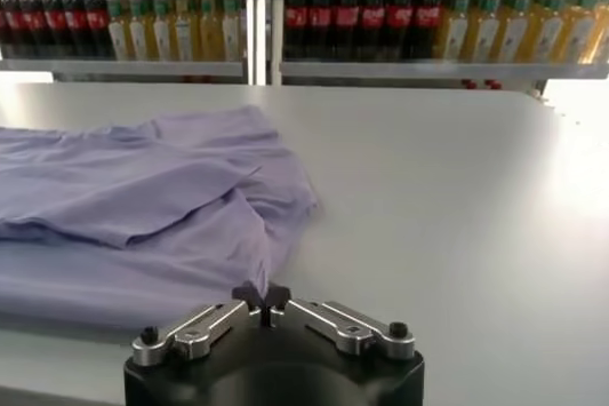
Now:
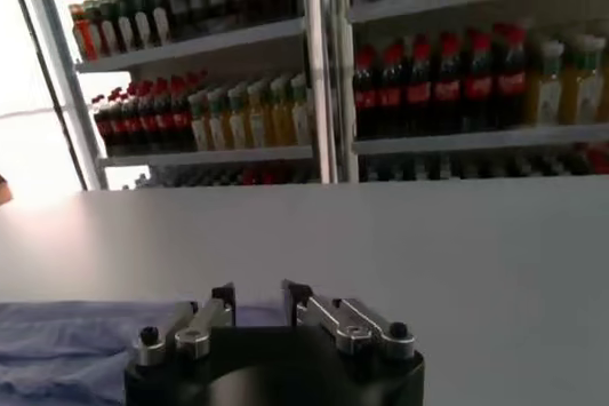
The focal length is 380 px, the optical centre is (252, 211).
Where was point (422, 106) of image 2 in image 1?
[348, 31]
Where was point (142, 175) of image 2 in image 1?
[45, 86]
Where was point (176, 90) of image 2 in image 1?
out of view
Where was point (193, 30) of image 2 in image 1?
out of view
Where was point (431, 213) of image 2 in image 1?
[365, 110]
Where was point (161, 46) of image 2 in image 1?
out of view
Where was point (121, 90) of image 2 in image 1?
out of view
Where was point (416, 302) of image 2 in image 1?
[359, 172]
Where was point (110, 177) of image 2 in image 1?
[1, 91]
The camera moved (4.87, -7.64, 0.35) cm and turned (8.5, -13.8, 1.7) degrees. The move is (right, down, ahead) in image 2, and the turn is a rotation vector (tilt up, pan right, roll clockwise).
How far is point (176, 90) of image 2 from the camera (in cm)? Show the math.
Same point in image 1: out of view, so can't triangulate
Depth ≈ 129.4 cm
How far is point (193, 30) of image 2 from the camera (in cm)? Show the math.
Same point in image 1: out of view, so can't triangulate
Depth ≈ 120.5 cm
